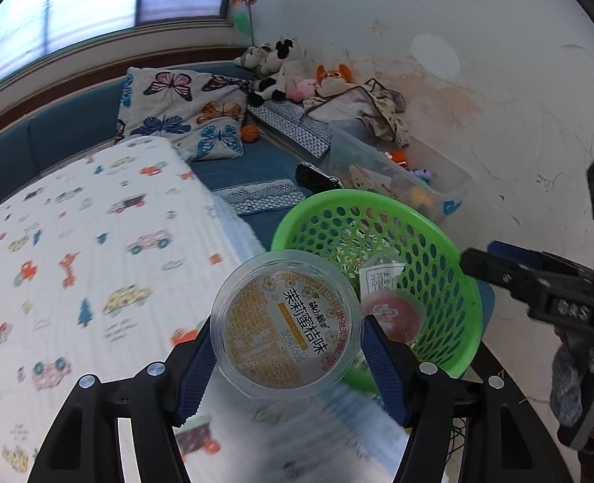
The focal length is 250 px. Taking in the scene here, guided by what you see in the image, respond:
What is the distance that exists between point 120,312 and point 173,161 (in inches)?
10.19

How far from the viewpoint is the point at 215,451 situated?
0.123m

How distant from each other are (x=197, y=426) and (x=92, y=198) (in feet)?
1.076

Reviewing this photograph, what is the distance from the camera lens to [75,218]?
244 mm

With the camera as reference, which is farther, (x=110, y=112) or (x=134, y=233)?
(x=110, y=112)

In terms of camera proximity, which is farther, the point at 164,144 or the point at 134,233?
the point at 164,144

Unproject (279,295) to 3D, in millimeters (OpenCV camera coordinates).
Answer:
(-8, 24, 110)

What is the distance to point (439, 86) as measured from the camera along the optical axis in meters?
0.642

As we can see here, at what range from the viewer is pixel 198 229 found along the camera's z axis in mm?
263

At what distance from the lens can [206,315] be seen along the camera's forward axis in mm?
196

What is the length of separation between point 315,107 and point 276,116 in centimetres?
20.7

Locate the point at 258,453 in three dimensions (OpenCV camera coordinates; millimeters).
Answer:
(-25, 144, 128)

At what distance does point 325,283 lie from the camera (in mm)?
113

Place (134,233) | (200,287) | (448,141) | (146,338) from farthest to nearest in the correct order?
(448,141), (134,233), (200,287), (146,338)

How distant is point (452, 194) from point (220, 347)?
0.650 m

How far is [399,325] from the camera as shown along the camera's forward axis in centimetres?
32.4

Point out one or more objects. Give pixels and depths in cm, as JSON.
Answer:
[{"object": "green perforated basket", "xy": [448, 271], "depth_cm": 31.6}, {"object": "orange-and-white printed lid", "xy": [286, 325], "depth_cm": 10.4}]

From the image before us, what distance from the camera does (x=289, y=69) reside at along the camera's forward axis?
0.973 metres
